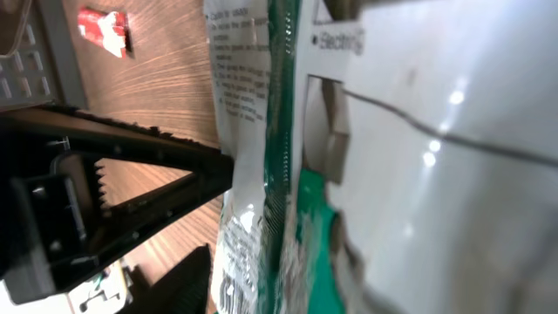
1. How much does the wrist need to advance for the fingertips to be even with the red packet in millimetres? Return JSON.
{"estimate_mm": 180}
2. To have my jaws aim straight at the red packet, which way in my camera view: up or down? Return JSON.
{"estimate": "up"}
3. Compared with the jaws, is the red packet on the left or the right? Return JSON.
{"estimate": "left"}
